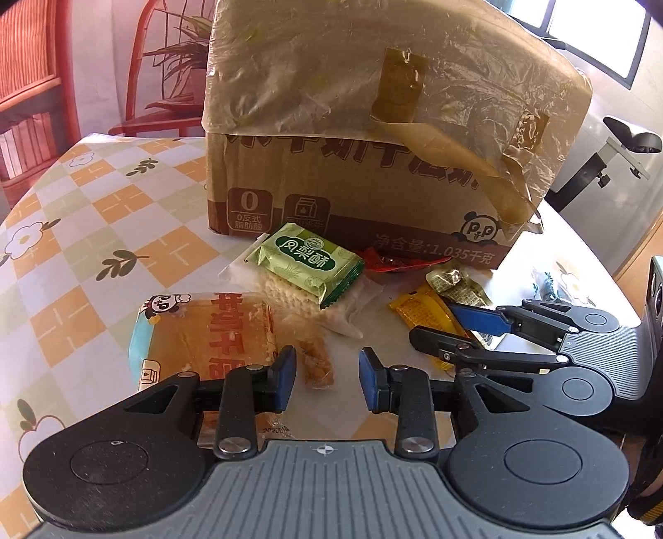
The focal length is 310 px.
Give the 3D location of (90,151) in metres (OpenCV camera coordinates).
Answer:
(-0.356, -0.195, 0.337)

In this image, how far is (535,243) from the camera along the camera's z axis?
0.37m

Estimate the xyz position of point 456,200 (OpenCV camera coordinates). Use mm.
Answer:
(108, -66, 234)

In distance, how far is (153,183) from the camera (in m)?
0.30

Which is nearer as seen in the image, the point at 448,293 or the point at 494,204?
the point at 494,204

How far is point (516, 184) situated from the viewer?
0.21 metres

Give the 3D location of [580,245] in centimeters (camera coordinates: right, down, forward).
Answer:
(46.9, -6.5, 42.5)

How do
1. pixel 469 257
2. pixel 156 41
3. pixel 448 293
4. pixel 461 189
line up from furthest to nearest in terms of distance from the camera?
pixel 156 41
pixel 469 257
pixel 448 293
pixel 461 189

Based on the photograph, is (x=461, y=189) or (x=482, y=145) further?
(x=461, y=189)

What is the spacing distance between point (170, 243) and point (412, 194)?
207 millimetres

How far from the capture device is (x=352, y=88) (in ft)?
0.55

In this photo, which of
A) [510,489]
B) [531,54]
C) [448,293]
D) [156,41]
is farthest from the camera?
[156,41]

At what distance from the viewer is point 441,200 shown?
23.4cm

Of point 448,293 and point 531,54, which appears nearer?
point 531,54

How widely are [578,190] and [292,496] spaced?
4.032 ft

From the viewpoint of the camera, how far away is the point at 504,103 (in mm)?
168

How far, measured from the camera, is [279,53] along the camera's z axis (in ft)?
0.49

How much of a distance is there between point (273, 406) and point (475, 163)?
0.16 meters

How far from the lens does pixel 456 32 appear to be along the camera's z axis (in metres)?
0.13

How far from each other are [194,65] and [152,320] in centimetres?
60.3

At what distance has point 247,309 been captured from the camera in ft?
0.53

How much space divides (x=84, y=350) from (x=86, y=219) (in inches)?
6.18

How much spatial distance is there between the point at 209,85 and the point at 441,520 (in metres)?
0.23
